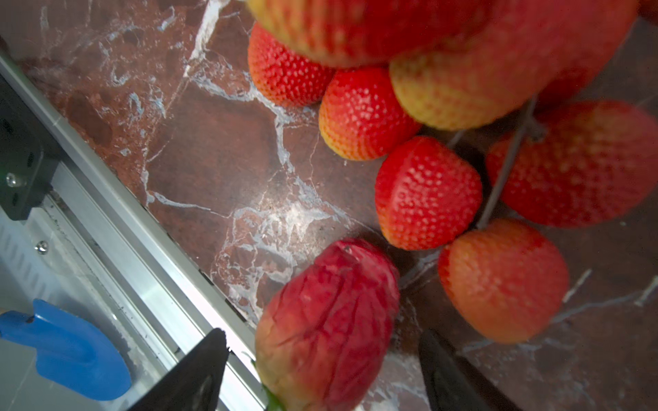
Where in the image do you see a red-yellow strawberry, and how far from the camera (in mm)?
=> x=365, y=118, 79 millimeters
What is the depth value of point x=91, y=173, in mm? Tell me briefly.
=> About 168 millimeters from the camera.
